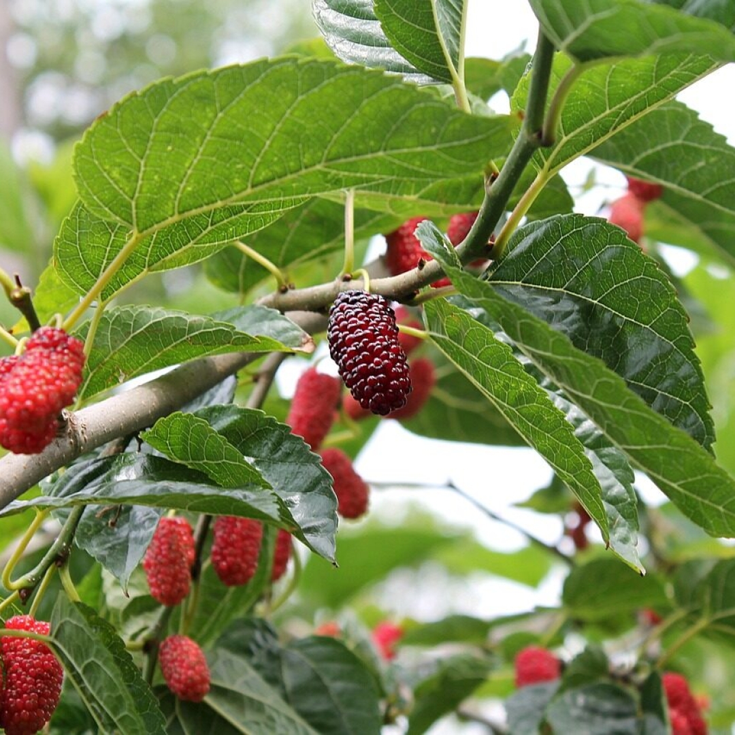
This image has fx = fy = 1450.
Input: Judging from the image, how far is the light green leaf seen at [515, 399] from the green leaf seen at [268, 159]?
Output: The direct distance between the light green leaf seen at [515, 399] and the green leaf seen at [268, 159] works out to 2.8 inches.
